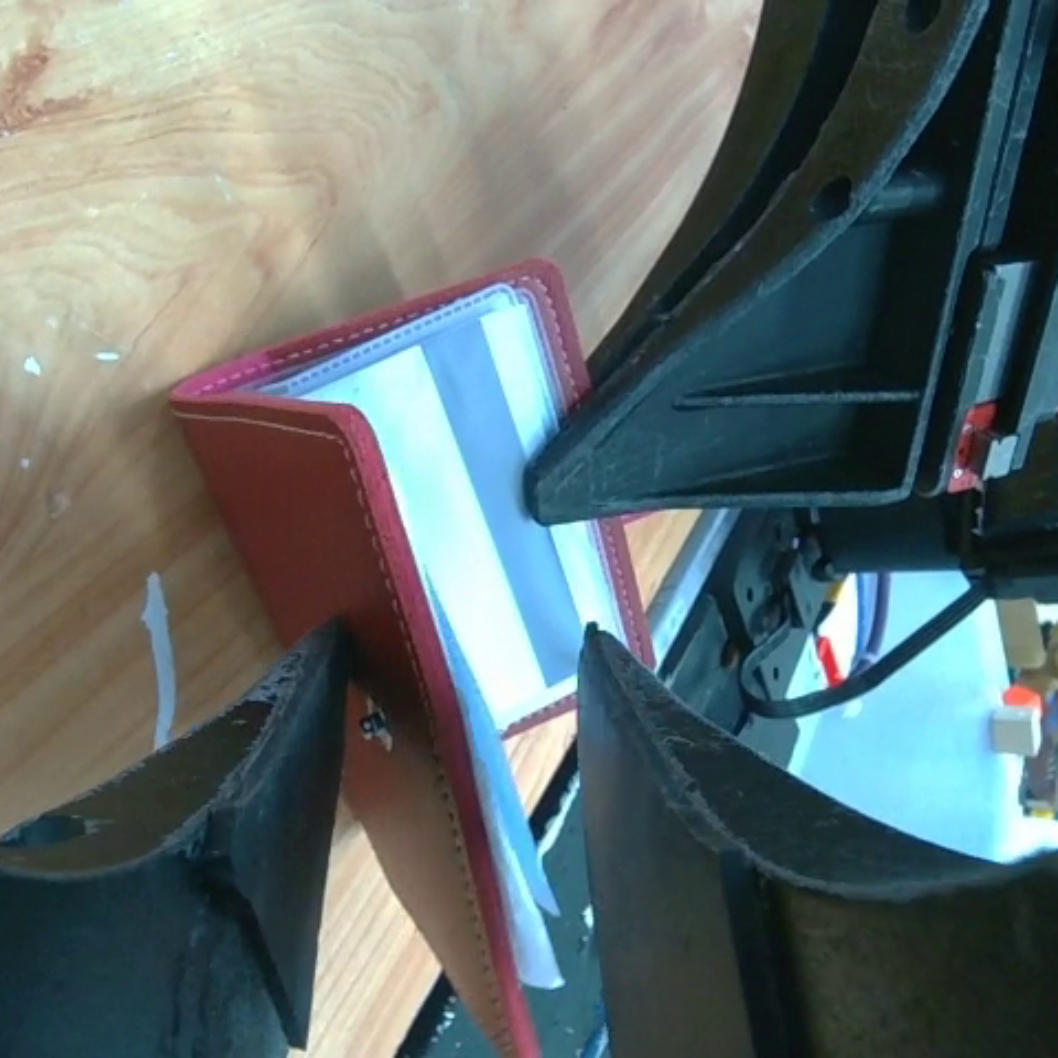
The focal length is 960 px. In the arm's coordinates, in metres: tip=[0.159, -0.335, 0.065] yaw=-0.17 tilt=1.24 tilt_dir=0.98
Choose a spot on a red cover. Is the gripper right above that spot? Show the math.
Red cover: pixel (283, 450)
Going straight down, the gripper lands at: (235, 655)
Offset right in the picture ≈ -0.023 m (as if seen from straight overhead; perspective puts the point's pixel right of the landing spot)
Offset up in the picture ≈ 0.029 m
Picture right, in the arm's axes = (cos(yaw), sin(yaw)) = (cos(-0.17), sin(-0.17)) = (0.986, -0.169)
Picture up, in the arm's axes = (-sin(yaw), cos(yaw)) = (0.169, 0.986)
Move = offset right · picture right + offset up · picture up = -0.023 · (0.986, -0.169) + 0.029 · (0.169, 0.986) = (-0.018, 0.032) m
Goal = tip + move = (0.159, -0.335) + (-0.018, 0.032) = (0.141, -0.303) m
Distance to move = √((-0.018)² + 0.032²) = 0.037 m
Lined up (within 0.02 m)? 0.037 ≥ 0.02, so no
